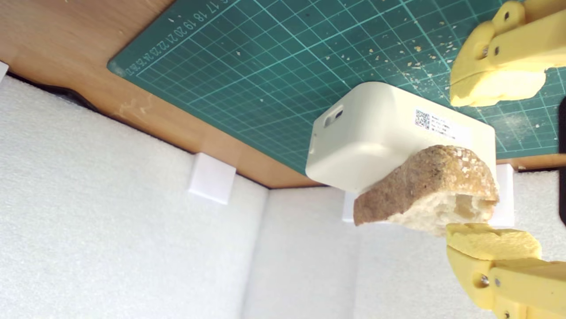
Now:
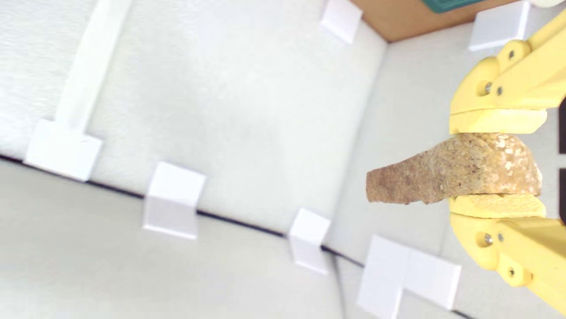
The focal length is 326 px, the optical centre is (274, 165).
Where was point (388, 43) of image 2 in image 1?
[269, 189]
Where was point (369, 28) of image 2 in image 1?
[247, 180]
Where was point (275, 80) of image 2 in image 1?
[131, 276]
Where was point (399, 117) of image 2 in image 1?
[287, 286]
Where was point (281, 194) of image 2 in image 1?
out of view
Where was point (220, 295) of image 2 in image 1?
out of view
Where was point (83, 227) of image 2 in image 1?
out of view
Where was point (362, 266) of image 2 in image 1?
out of view
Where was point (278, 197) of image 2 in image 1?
out of view
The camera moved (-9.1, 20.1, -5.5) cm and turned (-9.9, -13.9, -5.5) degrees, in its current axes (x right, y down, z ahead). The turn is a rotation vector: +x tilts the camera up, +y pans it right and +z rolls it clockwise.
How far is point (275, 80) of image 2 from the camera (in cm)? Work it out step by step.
Match in image 1: (131, 276)
Lens distortion: small
Corrected for the turn = (131, 276) rotated by (9.9, 13.9, 5.5) degrees = (215, 201)
Shift in y = 201 - 80 = 121 px
Pixels from centre = 201 - 165 = 36 px
Depth = (focal length * move down - pixels from centre * move ahead) / shift = (326 * 20.1 - 36 * (-5.5)) / 121 = (6552.6 - (-198)) / 121 = 6750.6 / 121 = 55.8 cm
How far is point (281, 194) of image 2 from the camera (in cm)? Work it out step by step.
Match in image 1: out of view, so can't triangulate
Depth by eye ≈ 58.4 cm
